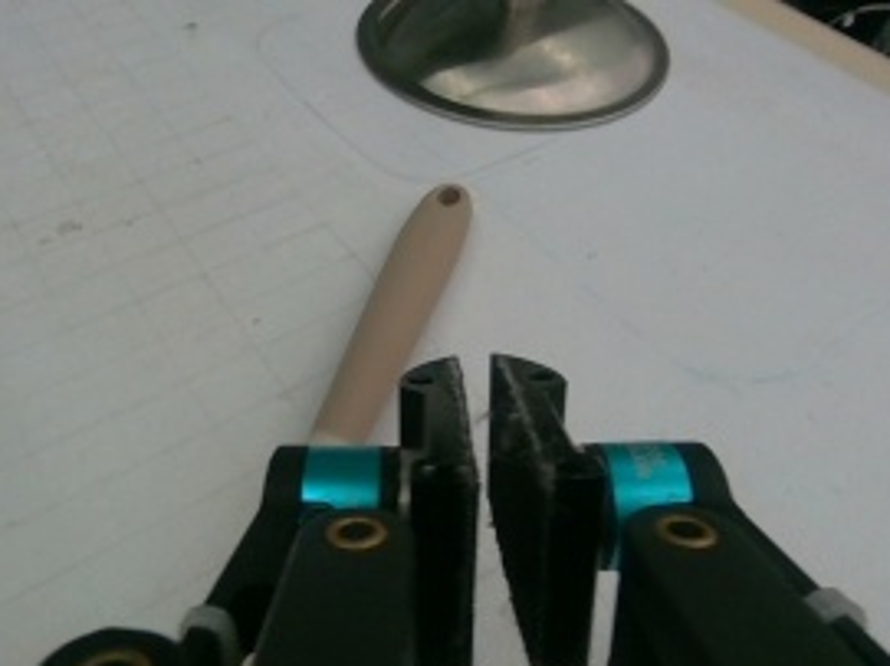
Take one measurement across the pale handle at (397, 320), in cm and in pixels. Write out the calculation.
Real size ≈ 1.9 cm
Edges: (367, 306), (420, 331)
Apparent size = √((420 - 367)² + (331 - 306)²) = 59 px
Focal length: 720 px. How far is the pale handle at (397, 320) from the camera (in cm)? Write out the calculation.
Distance = focal length · real size / apparent size = 720 · 1.9 / 59 = 23.2 cm
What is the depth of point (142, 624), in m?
0.171
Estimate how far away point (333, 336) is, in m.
0.226
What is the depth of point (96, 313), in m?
0.229
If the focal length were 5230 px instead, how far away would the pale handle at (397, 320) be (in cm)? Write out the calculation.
Distance = focal length · real size / apparent size = 5230 · 1.9 / 59 = 168.4 cm
